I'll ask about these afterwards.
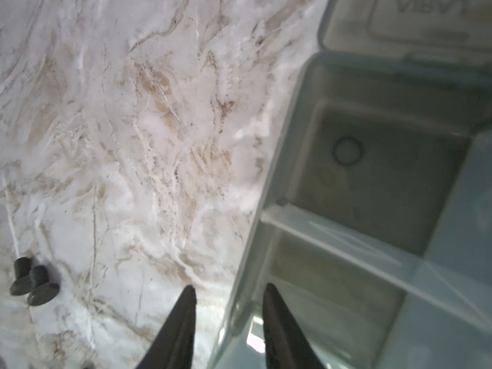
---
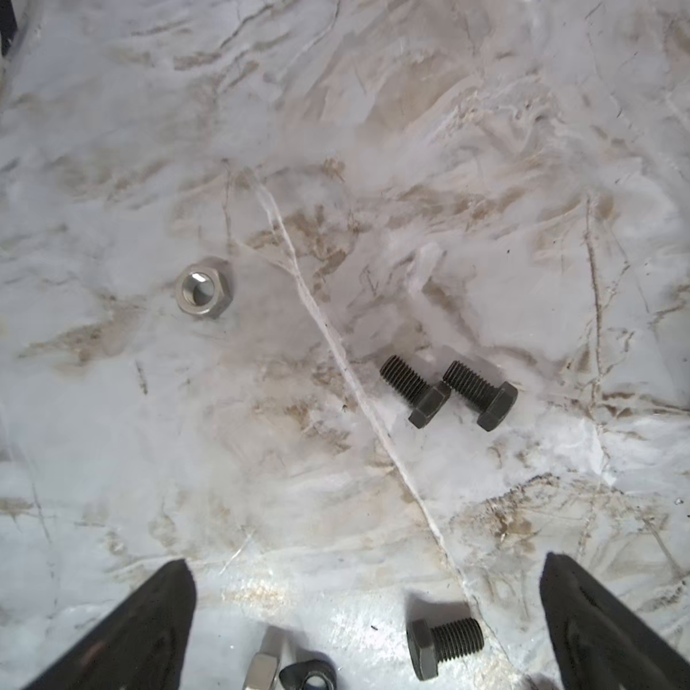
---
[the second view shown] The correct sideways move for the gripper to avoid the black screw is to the left.
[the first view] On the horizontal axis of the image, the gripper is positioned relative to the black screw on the right.
